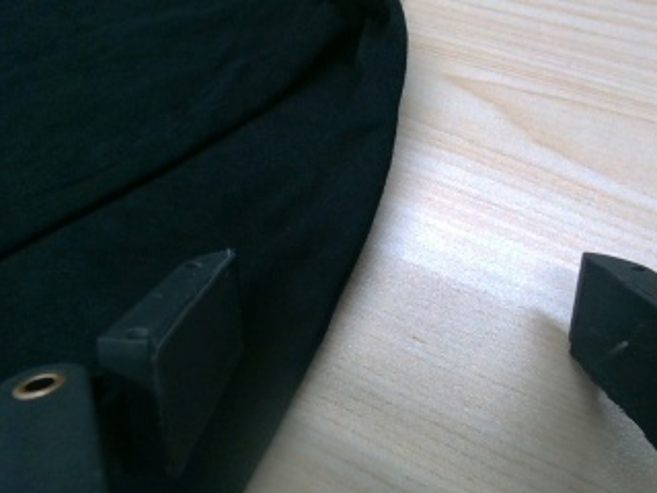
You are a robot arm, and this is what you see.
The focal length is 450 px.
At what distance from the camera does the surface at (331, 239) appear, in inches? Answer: 4.0 in.
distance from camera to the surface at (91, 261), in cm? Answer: 10.7 cm.
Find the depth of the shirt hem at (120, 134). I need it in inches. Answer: 5.3 in.
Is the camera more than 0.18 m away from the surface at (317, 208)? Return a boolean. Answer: False
